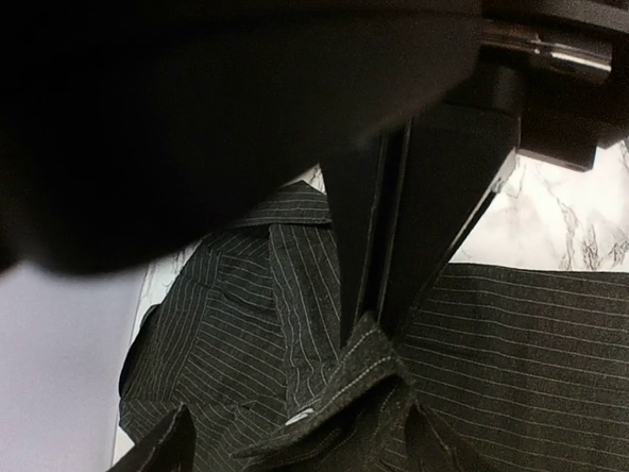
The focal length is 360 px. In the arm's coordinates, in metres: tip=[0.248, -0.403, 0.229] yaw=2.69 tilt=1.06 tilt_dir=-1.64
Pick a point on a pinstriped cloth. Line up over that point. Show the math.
Pinstriped cloth: pixel (514, 354)
Going straight down, the gripper lands at: (448, 411)
Error right in the image ≈ 0.059 m
Error up in the image ≈ 0.036 m
Image right, in the arm's axes = (cos(yaw), sin(yaw)) = (cos(2.69), sin(2.69)) = (-0.900, 0.436)
Image up, in the arm's axes = (-sin(yaw), cos(yaw)) = (-0.436, -0.900)
Move = error right · image right + error up · image up = 0.059 · (-0.900, 0.436) + 0.036 · (-0.436, -0.900) = (-0.069, -0.007) m
Target = tip + move = (0.248, -0.403) + (-0.069, -0.007) = (0.179, -0.410) m
Distance to move = √((-0.069)² + (-0.007)²) = 0.069 m
Lined up to begin with (within 0.02 m)? 0.069 ≥ 0.02, so no
